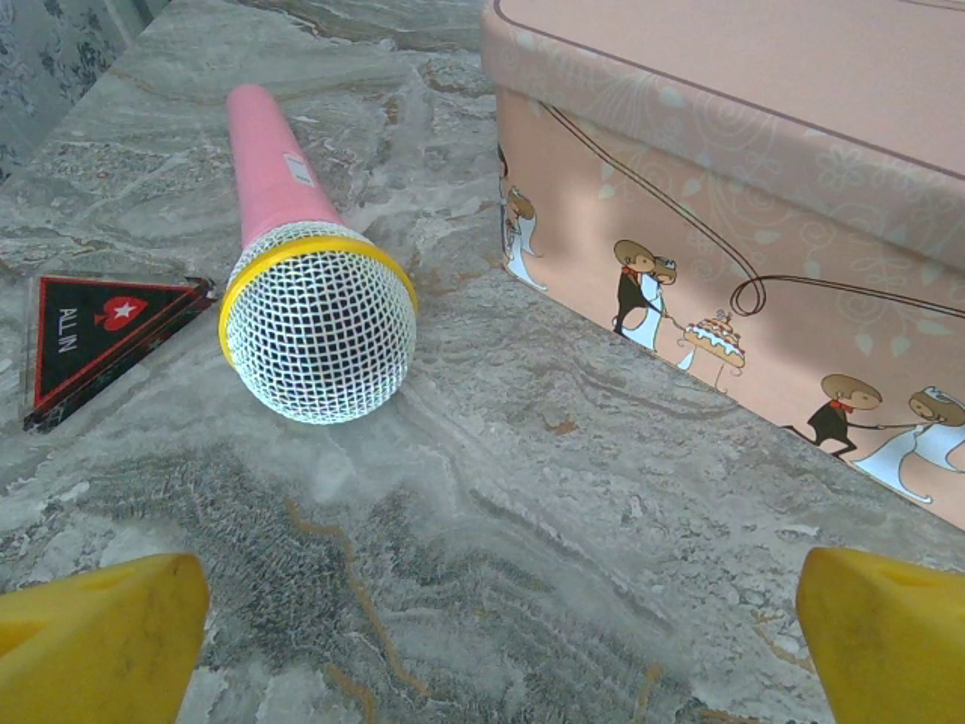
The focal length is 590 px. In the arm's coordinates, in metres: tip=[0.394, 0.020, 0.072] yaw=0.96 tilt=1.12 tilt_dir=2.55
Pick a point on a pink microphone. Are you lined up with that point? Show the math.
Pink microphone: pixel (309, 288)
Where the gripper would land if it went straight down: (505, 662)
Error right in the image: about -0.045 m
Error up in the image: about 0.073 m
Image right, in the arm's axes = (cos(yaw), sin(yaw)) = (cos(0.96), sin(0.96)) = (0.574, 0.819)
Image up, in the arm's axes = (-sin(yaw), cos(yaw)) = (-0.819, 0.574)
Move = error right * image right + error up * image up = -0.045 * (0.574, 0.819) + 0.073 * (-0.819, 0.574) = (-0.086, 0.005) m
New position = tip + move = (0.394, 0.020) + (-0.086, 0.005) = (0.308, 0.025) m
Distance to move = sqrt((-0.086)^2 + 0.005^2) = 0.086 m
Lined up (within 0.02 m)? 0.086 >= 0.02, so no
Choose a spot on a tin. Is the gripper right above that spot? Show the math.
Tin: pixel (724, 198)
Where the gripper would land if it went straight down: (505, 662)
Error right in the image: about 0.050 m
Error up in the image: about 0.078 m
Image right, in the arm's axes = (cos(yaw), sin(yaw)) = (cos(0.96), sin(0.96)) = (0.574, 0.819)
Image up, in the arm's axes = (-sin(yaw), cos(yaw)) = (-0.819, 0.574)
Move = error right * image right + error up * image up = 0.050 * (0.574, 0.819) + 0.078 * (-0.819, 0.574) = (-0.035, 0.086) m
New position = tip + move = (0.394, 0.020) + (-0.035, 0.086) = (0.359, 0.106) m
Distance to move = sqrt((-0.035)^2 + 0.086^2) = 0.093 m
Lined up (within 0.02 m)? 0.093 >= 0.02, so no
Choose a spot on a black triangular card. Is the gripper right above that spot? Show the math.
Black triangular card: pixel (98, 334)
Where the gripper would land if it went straight down: (505, 662)
Error right in the image: about -0.131 m
Error up in the image: about 0.094 m
Image right, in the arm's axes = (cos(yaw), sin(yaw)) = (cos(0.96), sin(0.96)) = (0.574, 0.819)
Image up, in the arm's axes = (-sin(yaw), cos(yaw)) = (-0.819, 0.574)
Move = error right * image right + error up * image up = -0.131 * (0.574, 0.819) + 0.094 * (-0.819, 0.574) = (-0.152, -0.053) m
New position = tip + move = (0.394, 0.020) + (-0.152, -0.053) = (0.242, -0.033) m
Distance to move = sqrt((-0.152)^2 + (-0.053)^2) = 0.161 m
Lined up (within 0.02 m)? 0.161 >= 0.02, so no
